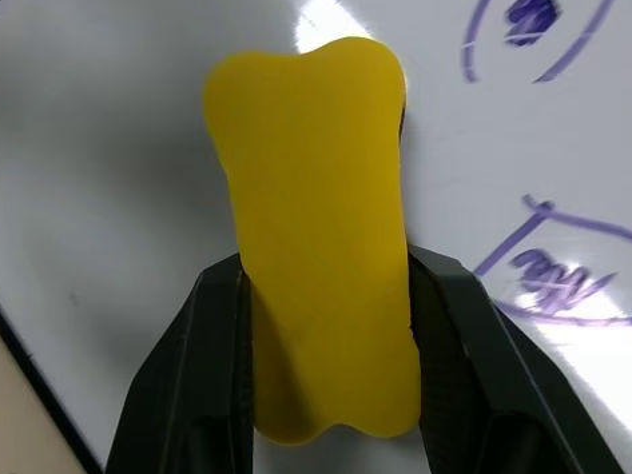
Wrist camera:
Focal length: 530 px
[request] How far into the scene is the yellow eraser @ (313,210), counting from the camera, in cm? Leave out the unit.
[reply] 8.4
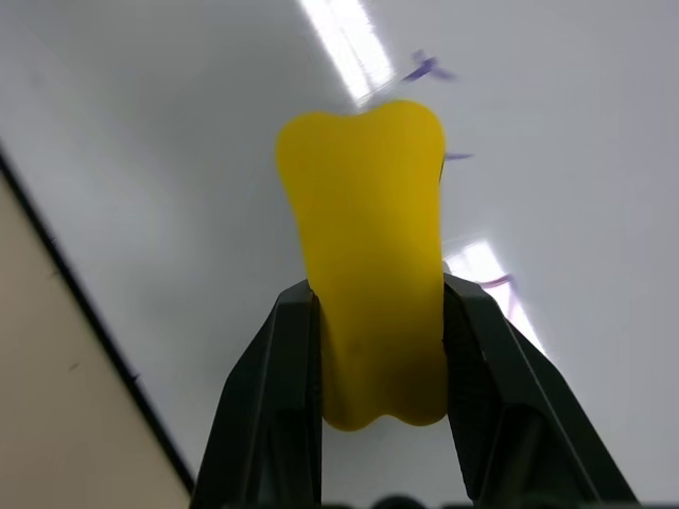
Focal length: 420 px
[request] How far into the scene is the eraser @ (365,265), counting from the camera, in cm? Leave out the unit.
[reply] 7.9
